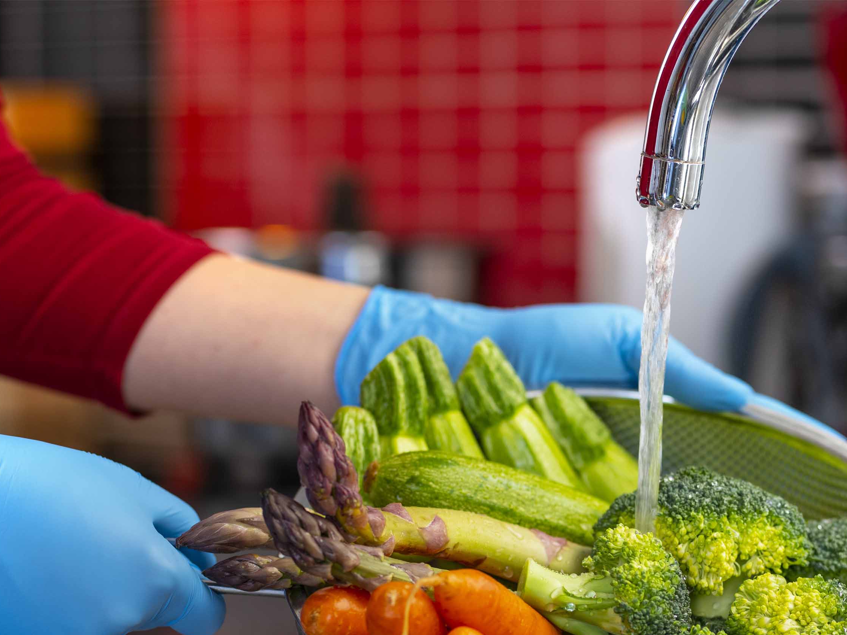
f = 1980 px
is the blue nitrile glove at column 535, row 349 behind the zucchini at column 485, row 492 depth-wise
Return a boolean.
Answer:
true
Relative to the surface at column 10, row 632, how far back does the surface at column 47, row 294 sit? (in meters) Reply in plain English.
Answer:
Measured from the camera, the surface at column 47, row 294 sits behind the surface at column 10, row 632 by 0.193 m.
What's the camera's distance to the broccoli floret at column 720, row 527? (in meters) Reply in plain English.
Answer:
Measured from the camera, the broccoli floret at column 720, row 527 is 0.733 m away.
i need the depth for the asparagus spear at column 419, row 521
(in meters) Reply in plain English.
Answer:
The photo places the asparagus spear at column 419, row 521 at a depth of 0.753 m.
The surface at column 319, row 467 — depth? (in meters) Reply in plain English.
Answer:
The surface at column 319, row 467 appears at a camera distance of 0.705 m.
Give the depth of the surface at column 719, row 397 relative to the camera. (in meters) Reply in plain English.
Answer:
Relative to the camera, the surface at column 719, row 397 sits at a depth of 0.873 m.
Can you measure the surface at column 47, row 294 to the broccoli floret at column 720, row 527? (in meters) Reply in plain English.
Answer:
The distance from the surface at column 47, row 294 to the broccoli floret at column 720, row 527 is 0.389 m.
